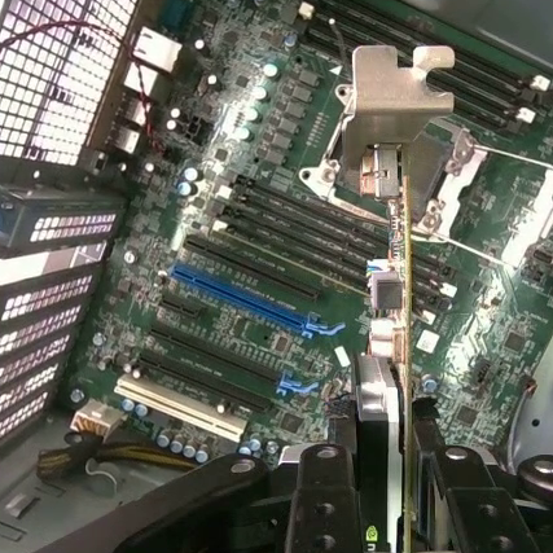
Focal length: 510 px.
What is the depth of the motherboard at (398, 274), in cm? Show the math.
Real size ≈ 29.1 cm
Edge pixels: (132, 156), (549, 341)
Size in the image = √((549 − 132)² + (341 − 156)²) = 456 px
Distance = focal length × real size / size in the image = 510 × 29.1 / 456 = 32.5 cm
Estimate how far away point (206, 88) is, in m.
0.311
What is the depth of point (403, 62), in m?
0.310
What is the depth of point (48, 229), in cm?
24.0
